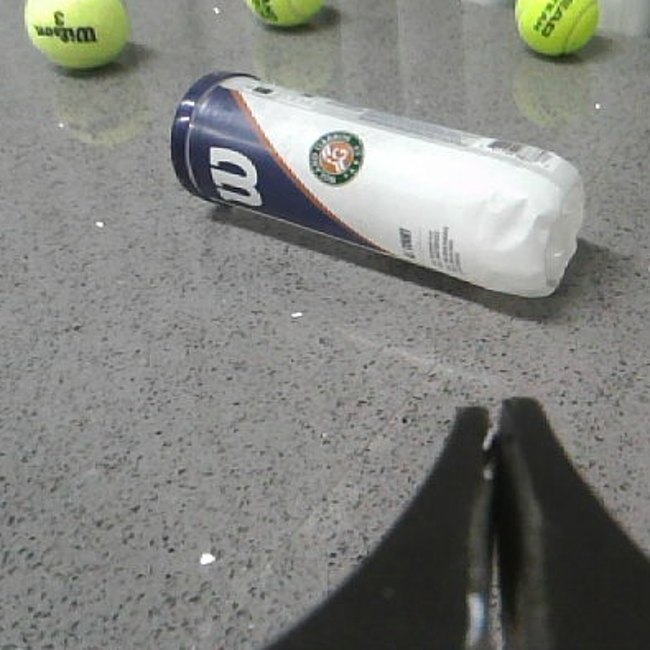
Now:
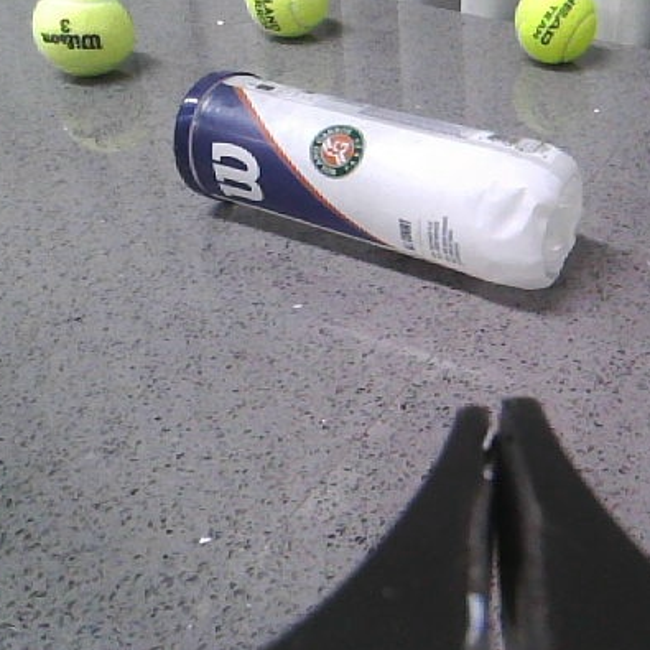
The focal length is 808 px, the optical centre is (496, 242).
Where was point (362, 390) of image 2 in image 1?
[363, 403]
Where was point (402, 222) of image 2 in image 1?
[402, 231]
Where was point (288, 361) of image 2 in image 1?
[289, 372]
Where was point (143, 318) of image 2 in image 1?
[143, 327]
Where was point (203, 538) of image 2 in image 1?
[205, 557]
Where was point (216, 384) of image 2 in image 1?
[217, 396]
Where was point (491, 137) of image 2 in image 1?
[492, 144]
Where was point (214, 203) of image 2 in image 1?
[213, 205]
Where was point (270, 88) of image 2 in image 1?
[268, 90]
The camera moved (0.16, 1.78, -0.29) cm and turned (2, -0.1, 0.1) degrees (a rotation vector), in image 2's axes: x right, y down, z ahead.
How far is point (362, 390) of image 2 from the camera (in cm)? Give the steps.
Same point in image 1: (363, 403)
Lens distortion: small
Corrected for the turn = (363, 403) rotated by (-2, 0.1, -0.1) degrees = (364, 433)
Shift in y = 433 - 390 = 43 px
Pixels from centre = 433 - 242 = 191 px
Depth = (focal length · move down - pixels from centre · move ahead) / shift = (808 · 1.78 - 191 · (-0.29)) / 43 = (1438.24 - (-55.39)) / 43 = 1493.63 / 43 = 34.7 cm
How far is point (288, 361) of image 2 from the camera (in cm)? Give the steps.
Same point in image 1: (289, 372)
Lens distortion: small
Corrected for the turn = (289, 372) rotated by (-2, 0.1, -0.1) degrees = (289, 401)
Shift in y = 401 - 361 = 40 px
Pixels from centre = 401 - 242 = 159 px
Depth = (focal length · move down - pixels from centre · move ahead) / shift = (808 · 1.78 - 159 · (-0.29)) / 40 = (1438.24 - (-46.11)) / 40 = 1484.35 / 40 = 37.1 cm
